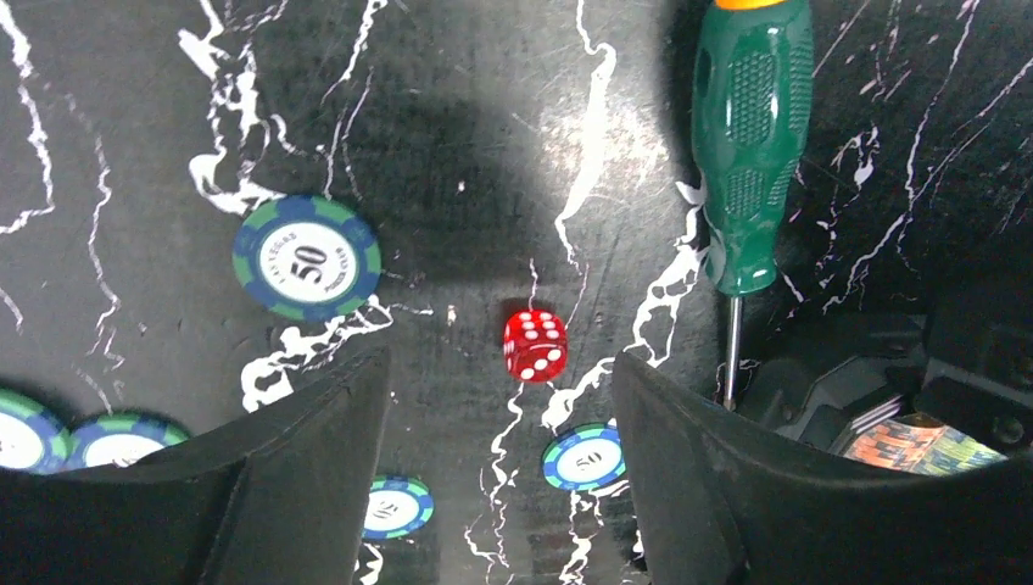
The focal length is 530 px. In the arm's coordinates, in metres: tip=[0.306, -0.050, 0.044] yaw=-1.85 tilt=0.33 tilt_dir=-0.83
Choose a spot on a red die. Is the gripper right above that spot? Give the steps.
Red die: pixel (536, 332)
Spot straight below the gripper: (484, 306)
Error right in the image: about 0.016 m
Error up in the image: about -0.004 m
Image right, in the arm's axes = (cos(yaw), sin(yaw)) = (cos(-1.85), sin(-1.85)) = (-0.276, -0.961)
Image up, in the arm's axes = (-sin(yaw), cos(yaw)) = (0.961, -0.276)
Move = error right * image right + error up * image up = 0.016 * (-0.276, -0.961) + (-0.004) * (0.961, -0.276) = (-0.008, -0.014) m
Goal = tip + move = (0.306, -0.050) + (-0.008, -0.014) = (0.298, -0.064) m
Length of the move = sqrt((-0.008)^2 + (-0.014)^2) = 0.016 m
Lined up (within 0.02 m)? 0.016 < 0.02, so yes
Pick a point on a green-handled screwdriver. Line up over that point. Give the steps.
Green-handled screwdriver: pixel (754, 57)
Spot straight below the gripper: (484, 306)
Error right in the image: about 0.059 m
Error up in the image: about 0.078 m
Image right, in the arm's axes = (cos(yaw), sin(yaw)) = (cos(-1.85), sin(-1.85)) = (-0.276, -0.961)
Image up, in the arm's axes = (-sin(yaw), cos(yaw)) = (0.961, -0.276)
Move = error right * image right + error up * image up = 0.059 * (-0.276, -0.961) + 0.078 * (0.961, -0.276) = (0.059, -0.078) m
Goal = tip + move = (0.306, -0.050) + (0.059, -0.078) = (0.365, -0.128) m
Length of the move = sqrt(0.059^2 + (-0.078)^2) = 0.098 m
Already lined up (within 0.02 m)? 0.098 >= 0.02, so no
